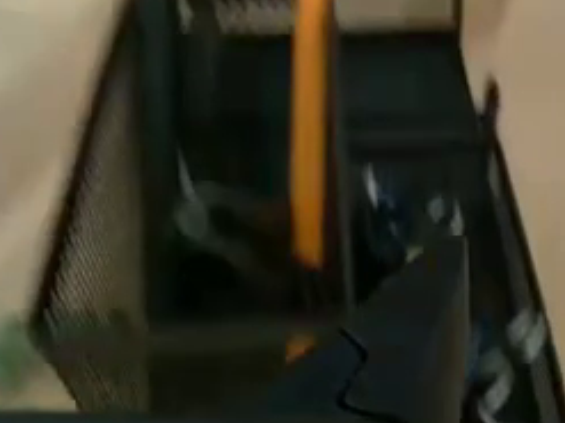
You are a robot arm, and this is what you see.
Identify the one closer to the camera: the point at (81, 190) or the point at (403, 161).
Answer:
point at (81, 190)
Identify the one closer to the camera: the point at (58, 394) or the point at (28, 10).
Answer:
point at (58, 394)
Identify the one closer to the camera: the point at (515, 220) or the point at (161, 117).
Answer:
point at (161, 117)
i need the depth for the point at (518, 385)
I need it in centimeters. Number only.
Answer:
19.1
